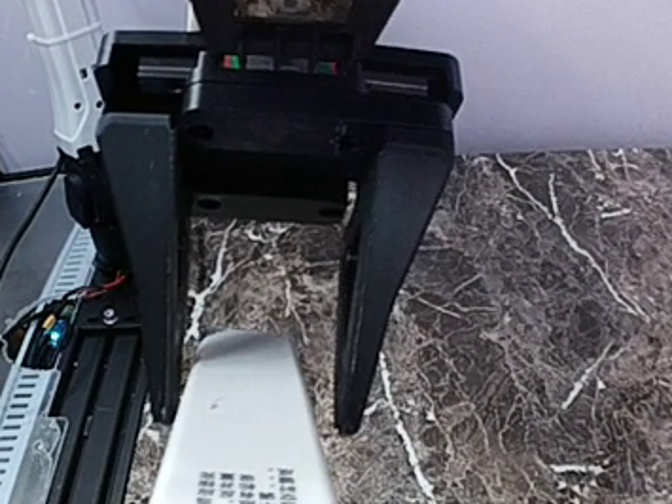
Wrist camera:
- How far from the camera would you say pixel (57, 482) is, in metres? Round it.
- 0.42 metres
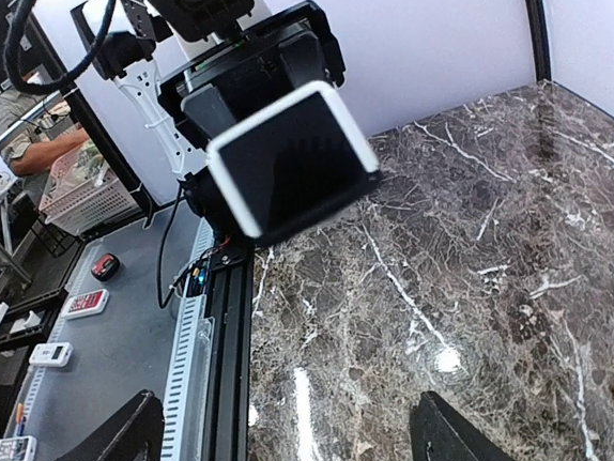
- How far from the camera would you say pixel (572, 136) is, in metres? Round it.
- 0.51 metres
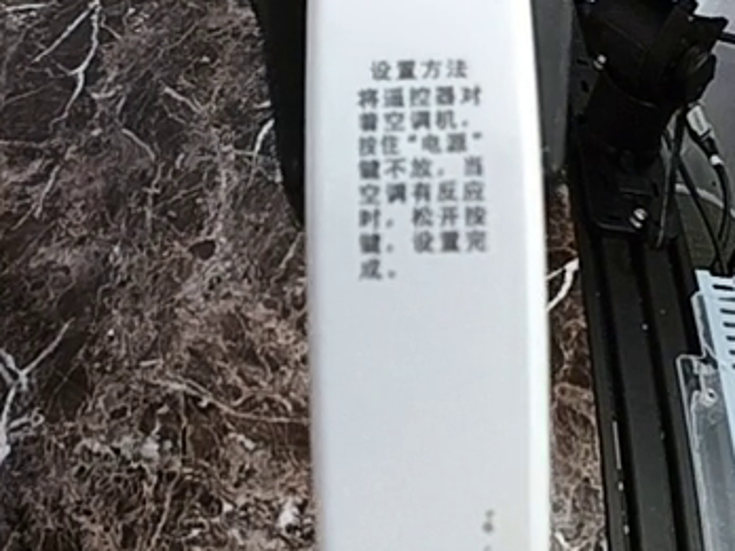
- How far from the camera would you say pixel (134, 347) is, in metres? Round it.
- 0.40 metres
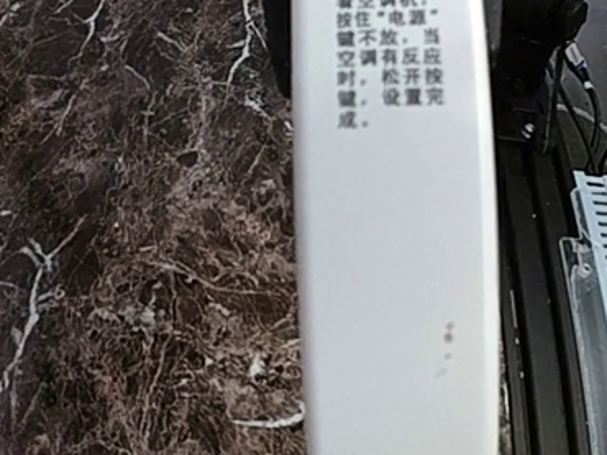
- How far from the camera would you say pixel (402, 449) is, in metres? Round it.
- 0.08 metres
